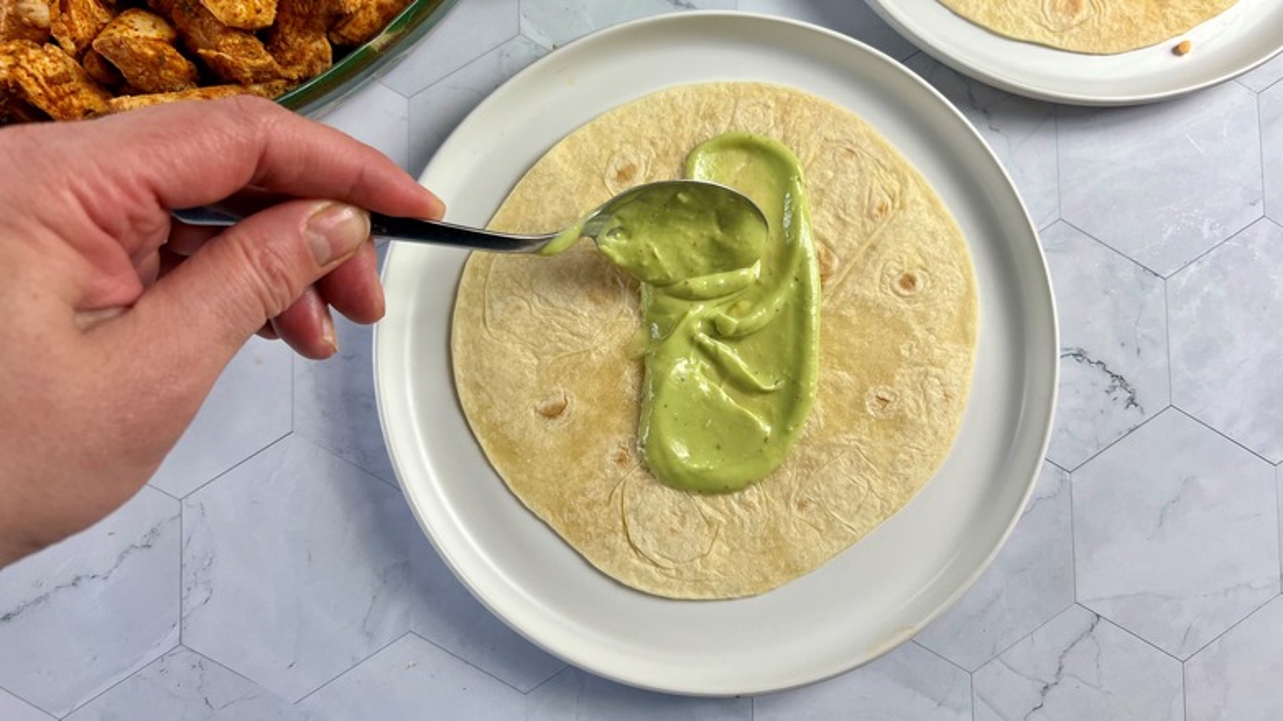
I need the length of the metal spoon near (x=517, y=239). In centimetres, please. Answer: 20 centimetres.
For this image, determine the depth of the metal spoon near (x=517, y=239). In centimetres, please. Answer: 42 centimetres.
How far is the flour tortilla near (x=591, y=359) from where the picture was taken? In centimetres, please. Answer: 45 centimetres.
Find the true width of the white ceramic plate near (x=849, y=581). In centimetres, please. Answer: 26 centimetres.
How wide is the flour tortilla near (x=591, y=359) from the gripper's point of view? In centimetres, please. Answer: 20 centimetres.
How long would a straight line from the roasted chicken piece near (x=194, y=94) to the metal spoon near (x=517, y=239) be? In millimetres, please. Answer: 122 millimetres.
